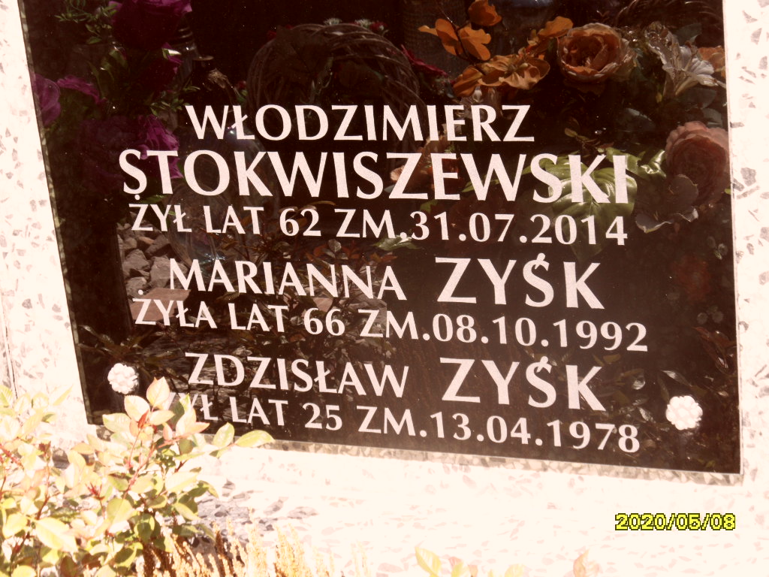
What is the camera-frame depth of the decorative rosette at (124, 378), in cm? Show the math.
Edge pixels: (122, 363), (122, 394)
Physical size across the line of sight ≈ 2.6 cm
Size in pixels = 394 − 363 = 31 px
Focal length ≈ 1780 px
Depth = focal length × physical size ÷ size in pixels = 1780 × 2.6 ÷ 31 = 149.3 cm
